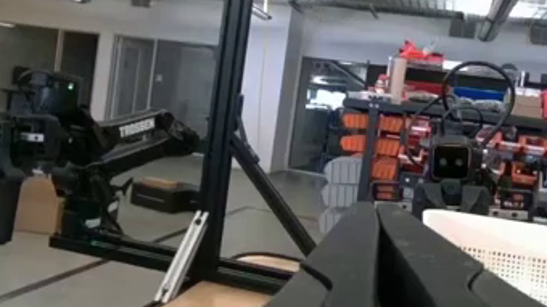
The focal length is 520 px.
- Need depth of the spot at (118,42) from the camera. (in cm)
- About 463.0 centimetres from the camera.
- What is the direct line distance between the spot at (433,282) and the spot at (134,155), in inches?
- My estimate is 33.0 inches.
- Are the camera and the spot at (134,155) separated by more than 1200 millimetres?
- No
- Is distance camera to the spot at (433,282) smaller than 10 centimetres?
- Yes
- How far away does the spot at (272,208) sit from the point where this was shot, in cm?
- Looks like 79.2 centimetres.
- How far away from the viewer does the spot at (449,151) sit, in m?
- Close to 0.601 metres.
